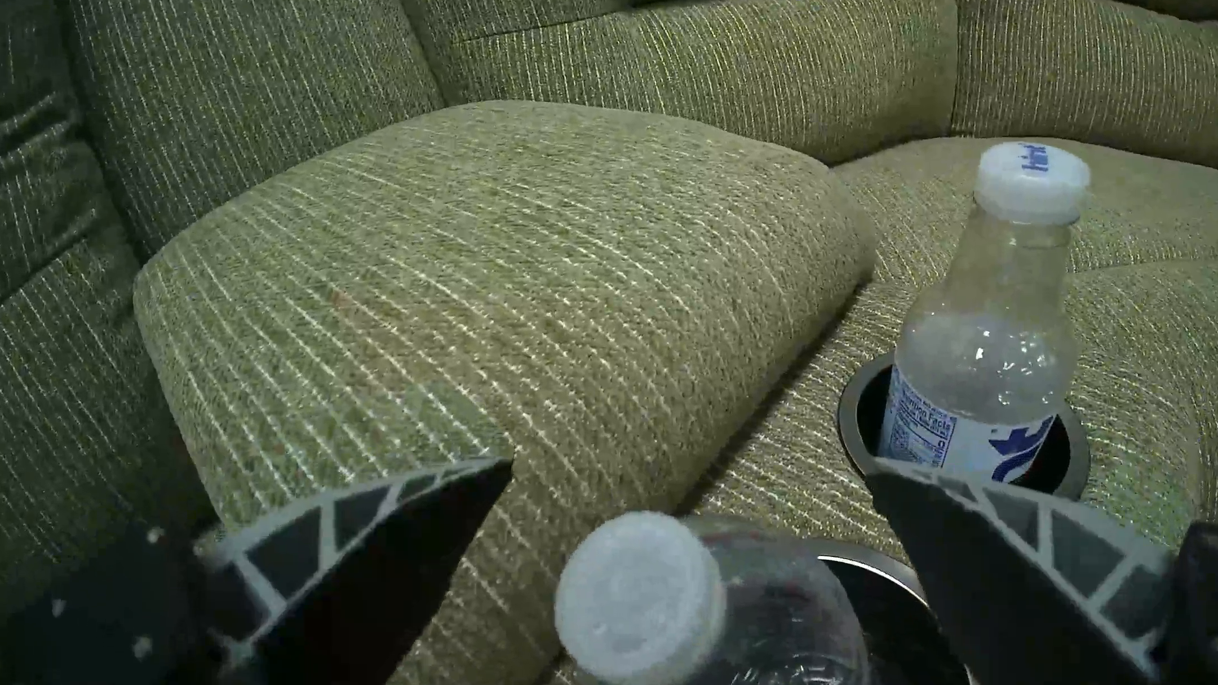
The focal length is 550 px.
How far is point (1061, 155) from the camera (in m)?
0.16
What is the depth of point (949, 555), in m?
0.08
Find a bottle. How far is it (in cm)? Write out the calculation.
Location: (985, 361)
Endpoints: (921, 291), (1067, 323)
Span in the image = √((1067 − 921)² + (323 − 291)²) = 149 px
True span ≈ 5.2 cm
Depth = focal length × true span ÷ span in the image = 550 × 5.2 ÷ 149 = 19.2 cm
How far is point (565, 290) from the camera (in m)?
0.19
